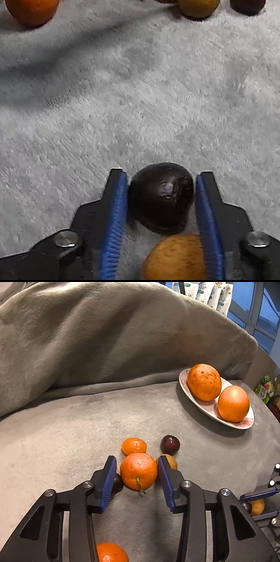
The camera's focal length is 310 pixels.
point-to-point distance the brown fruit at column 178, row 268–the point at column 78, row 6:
0.177 m
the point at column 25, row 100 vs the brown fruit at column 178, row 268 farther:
The point at column 25, row 100
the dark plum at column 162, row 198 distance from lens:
0.115 m
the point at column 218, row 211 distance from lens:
0.095 m
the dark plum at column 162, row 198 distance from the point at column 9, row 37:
0.155 m
